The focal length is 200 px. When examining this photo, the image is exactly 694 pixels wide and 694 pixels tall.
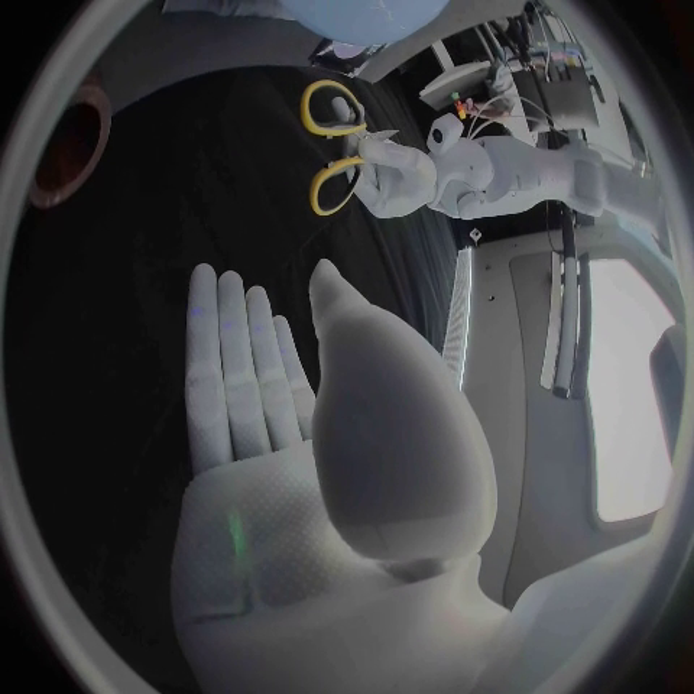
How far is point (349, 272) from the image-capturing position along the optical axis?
864 millimetres

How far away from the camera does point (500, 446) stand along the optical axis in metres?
0.997

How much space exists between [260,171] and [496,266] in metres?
2.647

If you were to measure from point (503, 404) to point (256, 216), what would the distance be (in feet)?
5.683

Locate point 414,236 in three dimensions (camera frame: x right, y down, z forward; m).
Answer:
(0.561, -0.686, 1.370)

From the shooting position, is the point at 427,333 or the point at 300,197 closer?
the point at 300,197

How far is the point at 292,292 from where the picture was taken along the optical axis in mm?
653

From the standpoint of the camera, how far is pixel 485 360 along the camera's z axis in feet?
4.664

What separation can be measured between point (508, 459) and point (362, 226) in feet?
4.834

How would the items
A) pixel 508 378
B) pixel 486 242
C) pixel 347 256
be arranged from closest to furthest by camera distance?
1. pixel 347 256
2. pixel 508 378
3. pixel 486 242

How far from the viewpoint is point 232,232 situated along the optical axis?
47.2cm

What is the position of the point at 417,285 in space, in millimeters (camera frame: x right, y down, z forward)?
(564, -366, 1379)

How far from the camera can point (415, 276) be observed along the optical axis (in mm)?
1359

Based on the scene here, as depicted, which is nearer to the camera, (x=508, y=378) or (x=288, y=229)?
(x=288, y=229)

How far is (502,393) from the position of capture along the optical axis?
3.869 feet

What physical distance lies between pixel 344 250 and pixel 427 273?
1001 mm

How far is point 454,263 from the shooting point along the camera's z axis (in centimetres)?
229.1

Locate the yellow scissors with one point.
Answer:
(339, 129)
